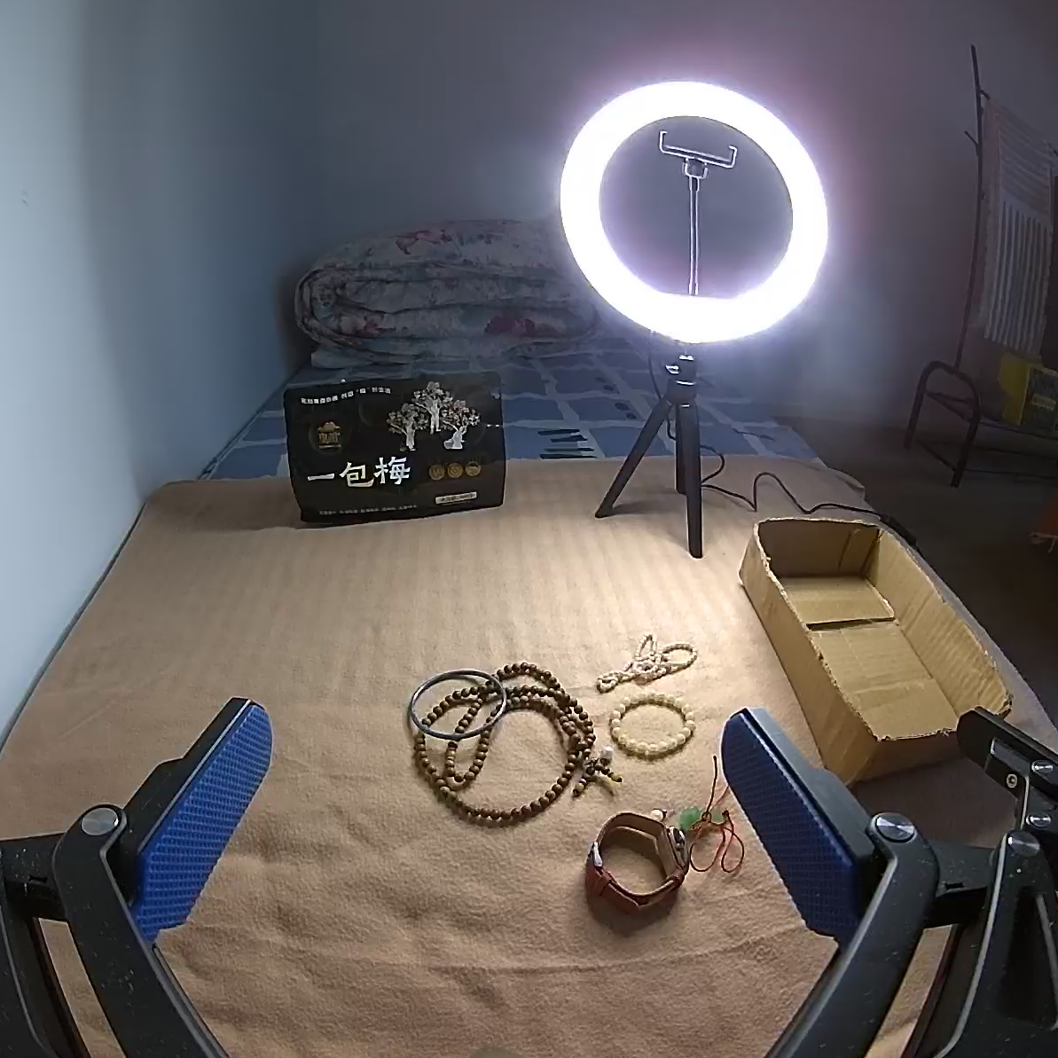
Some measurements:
Along its longest axis, how long is the black package near column 372, row 446, in inches? No need to be exact.
=> about 9 inches
Give me the width of the black package near column 372, row 446, please. Measure in inches. No need to be exact.
=> about 6 inches
From the wristwatch near column 668, row 838, how far is the tan cloth near column 363, row 938, in inches? No need to be exact.
=> about 7 inches
